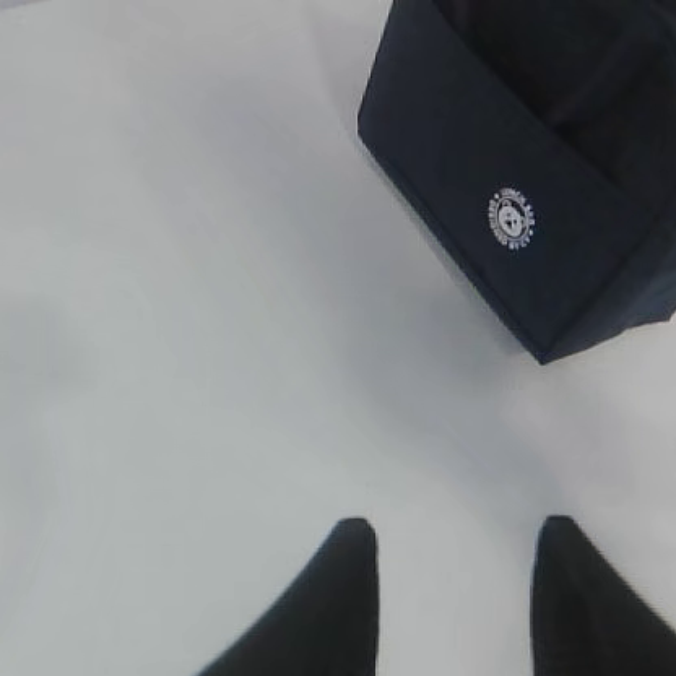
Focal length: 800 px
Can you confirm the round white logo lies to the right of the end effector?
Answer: yes
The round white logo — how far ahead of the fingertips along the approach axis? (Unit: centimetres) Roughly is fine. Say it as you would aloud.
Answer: thirty-four centimetres
